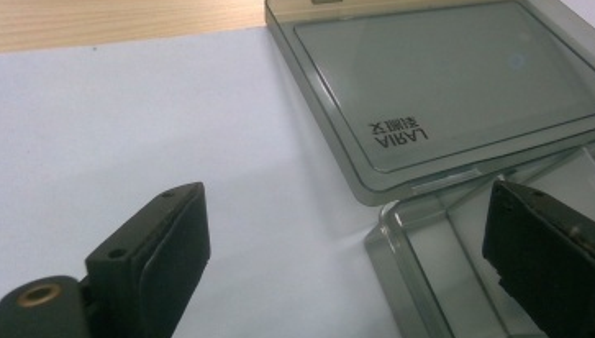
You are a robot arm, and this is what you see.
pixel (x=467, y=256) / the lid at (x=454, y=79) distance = 106 millimeters
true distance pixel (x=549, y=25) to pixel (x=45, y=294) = 316 millimeters
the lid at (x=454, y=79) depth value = 208 millimeters
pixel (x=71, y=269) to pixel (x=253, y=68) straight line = 123 millimeters
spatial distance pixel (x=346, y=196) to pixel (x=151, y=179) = 86 millimeters
